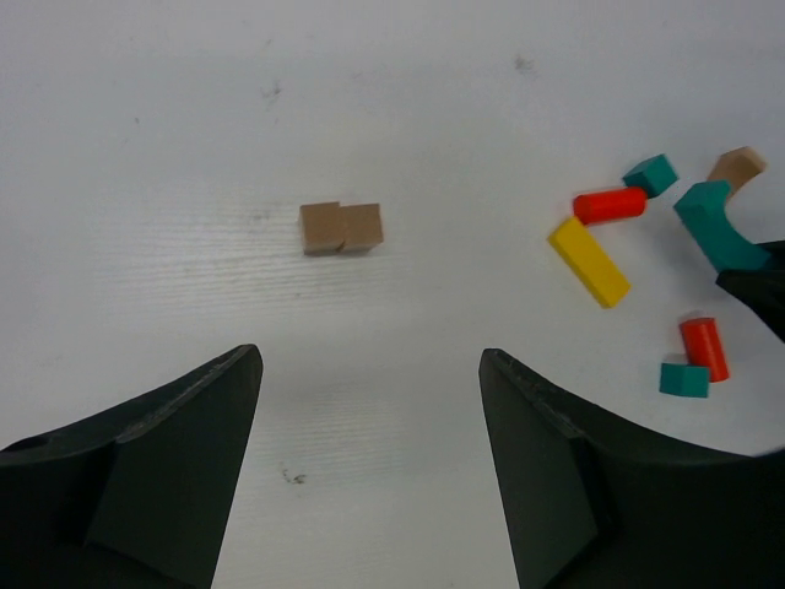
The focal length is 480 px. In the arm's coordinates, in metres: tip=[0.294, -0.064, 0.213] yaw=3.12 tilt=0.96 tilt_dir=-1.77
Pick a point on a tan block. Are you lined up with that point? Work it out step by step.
Tan block: pixel (323, 232)
Going straight down, the gripper lands at: (316, 341)
Error right in the picture: about 0.000 m
Error up in the picture: about 0.068 m
Picture right, in the arm's axes = (cos(yaw), sin(yaw)) = (cos(3.12), sin(3.12)) = (-1.000, 0.022)
Picture up, in the arm's axes = (-sin(yaw), cos(yaw)) = (-0.022, -1.000)
Move = error right * picture right + error up * picture up = 0.000 * (-1.000, 0.022) + 0.068 * (-0.022, -1.000) = (-0.001, -0.068) m
Target = tip + move = (0.294, -0.064) + (-0.001, -0.068) = (0.293, -0.132) m
Distance to move = sqrt((-0.001)^2 + (-0.068)^2) = 0.068 m
Lined up (within 0.02 m)? 0.068 >= 0.02, so no
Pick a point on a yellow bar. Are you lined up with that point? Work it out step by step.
Yellow bar: pixel (570, 239)
Going straight down, the gripper lands at: (316, 341)
Error right in the picture: about 0.192 m
Error up in the picture: about 0.077 m
Picture right, in the arm's axes = (cos(yaw), sin(yaw)) = (cos(3.12), sin(3.12)) = (-1.000, 0.022)
Picture up, in the arm's axes = (-sin(yaw), cos(yaw)) = (-0.022, -1.000)
Move = error right * picture right + error up * picture up = 0.192 * (-1.000, 0.022) + 0.077 * (-0.022, -1.000) = (-0.194, -0.073) m
Target = tip + move = (0.294, -0.064) + (-0.194, -0.073) = (0.100, -0.137) m
Distance to move = sqrt((-0.194)^2 + (-0.073)^2) = 0.207 m
Lined up (within 0.02 m)? 0.207 >= 0.02, so no
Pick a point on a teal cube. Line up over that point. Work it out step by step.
Teal cube: pixel (653, 174)
Going straight down, the gripper lands at: (316, 341)
Error right in the picture: about 0.256 m
Error up in the picture: about 0.129 m
Picture right, in the arm's axes = (cos(yaw), sin(yaw)) = (cos(3.12), sin(3.12)) = (-1.000, 0.022)
Picture up, in the arm's axes = (-sin(yaw), cos(yaw)) = (-0.022, -1.000)
Move = error right * picture right + error up * picture up = 0.256 * (-1.000, 0.022) + 0.129 * (-0.022, -1.000) = (-0.259, -0.123) m
Target = tip + move = (0.294, -0.064) + (-0.259, -0.123) = (0.035, -0.187) m
Distance to move = sqrt((-0.259)^2 + (-0.123)^2) = 0.287 m
Lined up before the move (within 0.02 m)? 0.287 >= 0.02, so no
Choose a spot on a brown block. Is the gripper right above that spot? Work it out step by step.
Brown block: pixel (737, 166)
Going straight down, the gripper lands at: (316, 341)
Error right in the picture: about 0.344 m
Error up in the picture: about 0.143 m
Picture right, in the arm's axes = (cos(yaw), sin(yaw)) = (cos(3.12), sin(3.12)) = (-1.000, 0.022)
Picture up, in the arm's axes = (-sin(yaw), cos(yaw)) = (-0.022, -1.000)
Move = error right * picture right + error up * picture up = 0.344 * (-1.000, 0.022) + 0.143 * (-0.022, -1.000) = (-0.347, -0.135) m
Target = tip + move = (0.294, -0.064) + (-0.347, -0.135) = (-0.053, -0.199) m
Distance to move = sqrt((-0.347)^2 + (-0.135)^2) = 0.372 m
Lined up (within 0.02 m)? 0.372 >= 0.02, so no
